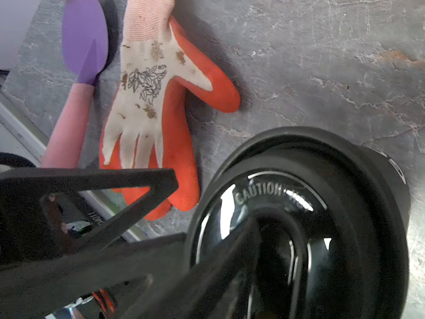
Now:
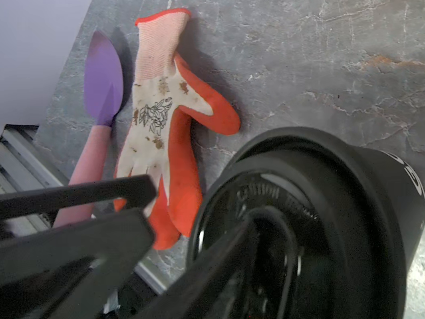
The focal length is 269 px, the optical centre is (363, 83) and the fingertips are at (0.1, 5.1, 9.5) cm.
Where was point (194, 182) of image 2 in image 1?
[188, 156]
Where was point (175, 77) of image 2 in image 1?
[171, 45]
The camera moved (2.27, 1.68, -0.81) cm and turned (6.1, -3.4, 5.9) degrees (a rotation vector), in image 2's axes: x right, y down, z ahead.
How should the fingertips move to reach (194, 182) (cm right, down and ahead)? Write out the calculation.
Same point in image 1: (188, 156)
Lens distortion: small
With the camera's turn undone = (188, 156) rotated by (-6.1, 3.4, -5.9) degrees = (214, 202)
Shift in x = 214 - 194 = 20 px
Pixels from centre = 214 - 363 = -149 px
Depth = (focal length * move right - pixels from centre * move ahead) / shift = (269 * 2.27 - (-149) * (-0.81)) / 20 = (610.63 - 120.69) / 20 = 489.94 / 20 = 24.5 cm
Right of the camera ~ -15.5 cm
Down from the camera ~ 8.4 cm
Offset = (right, down, depth) - fingertips = (-15.5, 8.4, 24.5) - (0.1, 5.1, 9.5) = (-15.6, 3.3, 15.0) cm
Between the fingers? no
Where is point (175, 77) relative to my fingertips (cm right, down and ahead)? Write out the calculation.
Same point in image 1: (171, 45)
Lens distortion: small
With the camera's turn undone = (171, 45) rotated by (-6.1, 3.4, -5.9) degrees = (194, 93)
Shift in x = 194 - 175 = 19 px
Pixels from centre = 194 - 363 = -169 px
Depth = (focal length * move right - pixels from centre * move ahead) / shift = (269 * 2.27 - (-169) * (-0.81)) / 19 = (610.63 - 136.89) / 19 = 473.74 / 19 = 24.9 cm
Right of the camera = (x - centre x) * depth / focal length = (175 - 363) * 24.9 / 269 = -17.4 cm
Down from the camera = (y - centre y) * depth / focal length = (77 - 83) * 24.9 / 269 = -0.6 cm
Offset = (right, down, depth) - fingertips = (-17.4, -0.6, 24.9) - (0.1, 5.1, 9.5) = (-17.5, -5.7, 15.4) cm
Between the fingers? no
